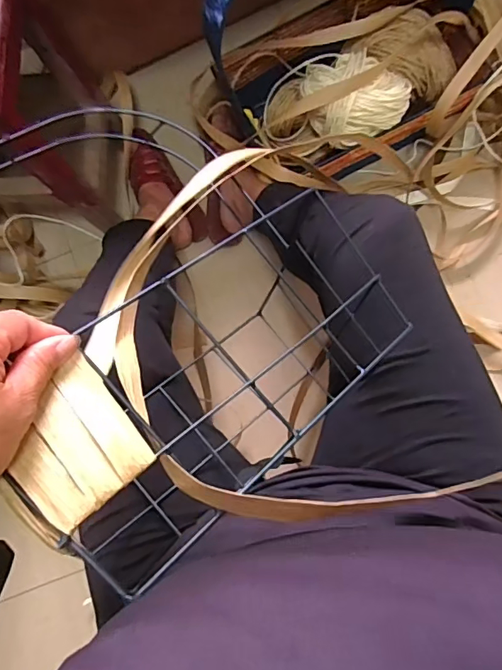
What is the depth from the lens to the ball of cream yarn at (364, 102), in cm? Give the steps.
Edges: (300, 93), (411, 93)
Real size across the view ≈ 18.0 cm
Apparent size = 411 - 300 = 111 px
Focal length ≈ 480 px
Distance = focal length * real size / apparent size = 480 * 18.0 / 111 = 77.8 cm
